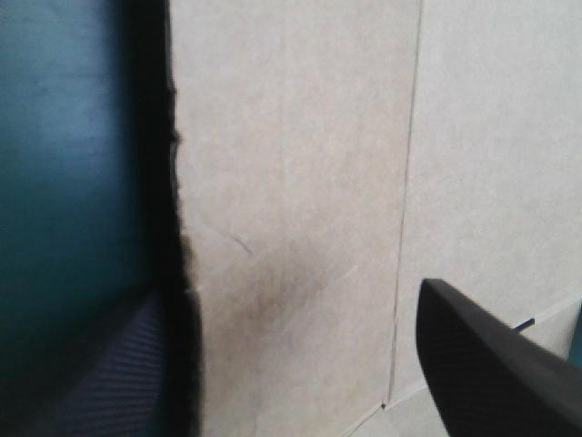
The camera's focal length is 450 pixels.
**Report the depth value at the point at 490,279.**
about 22.9 cm

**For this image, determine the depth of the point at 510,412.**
about 7.4 cm

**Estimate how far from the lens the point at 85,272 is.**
about 11.0 cm

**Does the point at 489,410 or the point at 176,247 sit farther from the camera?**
the point at 176,247

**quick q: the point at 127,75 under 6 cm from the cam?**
no

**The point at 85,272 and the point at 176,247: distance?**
about 2.3 cm

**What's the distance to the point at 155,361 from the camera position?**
about 11.0 cm

